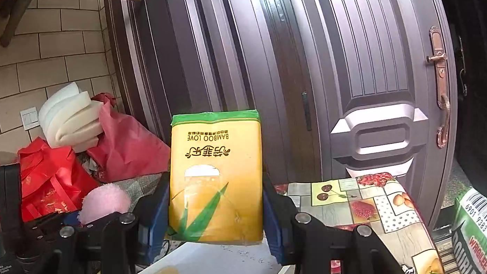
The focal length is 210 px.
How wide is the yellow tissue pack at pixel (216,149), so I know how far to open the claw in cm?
4.5 centimetres
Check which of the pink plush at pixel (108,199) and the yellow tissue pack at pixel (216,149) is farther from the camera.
The pink plush
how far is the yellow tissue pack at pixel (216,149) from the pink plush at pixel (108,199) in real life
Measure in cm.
18.6 centimetres
